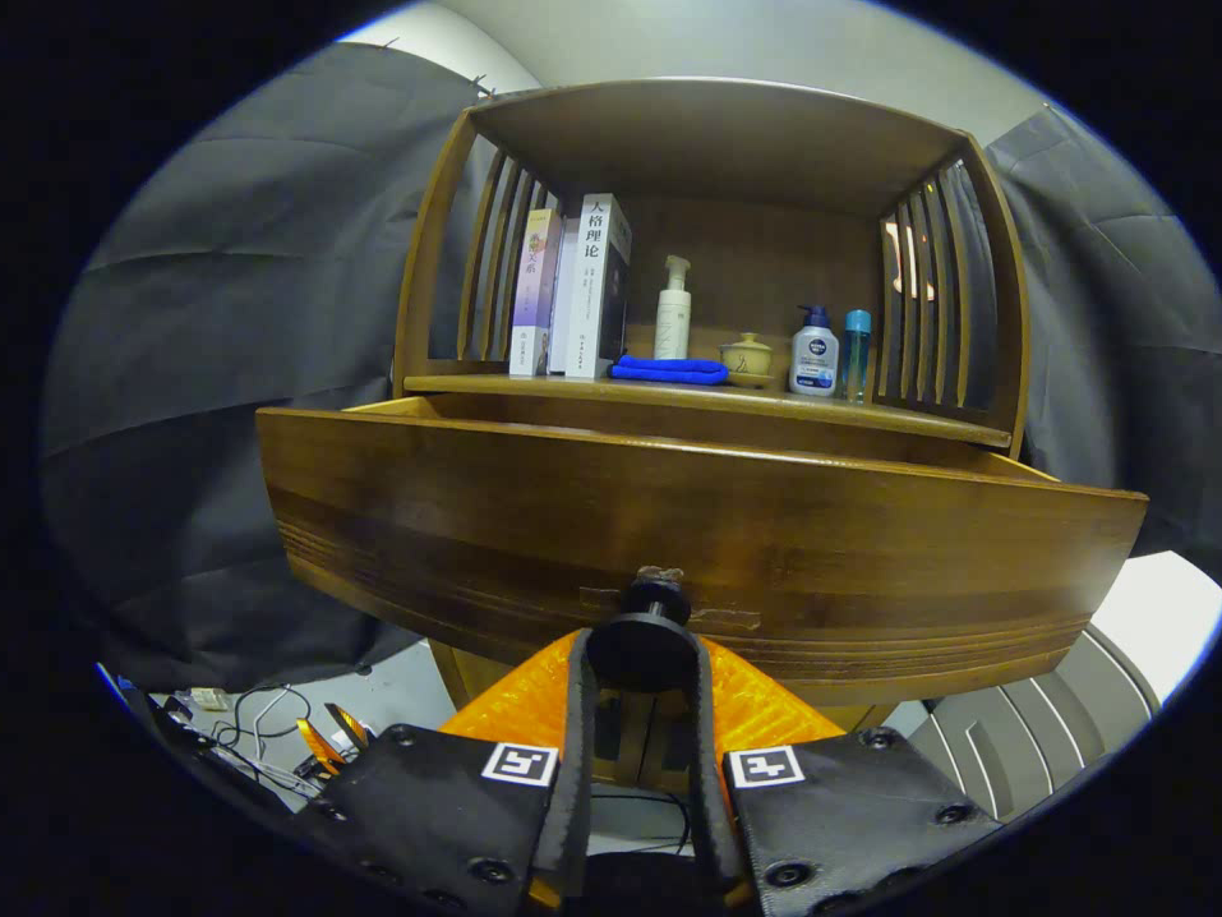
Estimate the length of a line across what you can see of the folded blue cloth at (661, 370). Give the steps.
Real size ~ 13.7 cm
Edges: (612, 368), (728, 373)
Apparent size = sqrt((728 - 612)**2 + (373 - 368)**2) = 116 px
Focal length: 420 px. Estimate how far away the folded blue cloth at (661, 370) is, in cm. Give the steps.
Depth = focal length * real size / apparent size = 420 * 13.7 / 116 = 49.6 cm
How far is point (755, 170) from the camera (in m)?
0.431
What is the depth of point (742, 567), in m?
0.155
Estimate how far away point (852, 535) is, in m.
0.145
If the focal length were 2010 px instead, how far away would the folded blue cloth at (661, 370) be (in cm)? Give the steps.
Depth = focal length * real size / apparent size = 2010 * 13.7 / 116 = 237.4 cm
